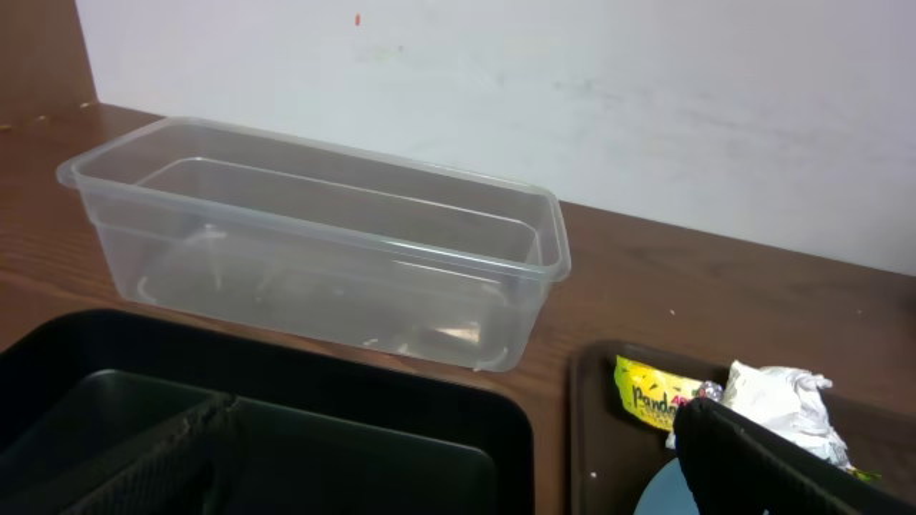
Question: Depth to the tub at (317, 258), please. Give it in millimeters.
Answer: 285 mm

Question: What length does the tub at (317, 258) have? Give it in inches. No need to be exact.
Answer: 11 in

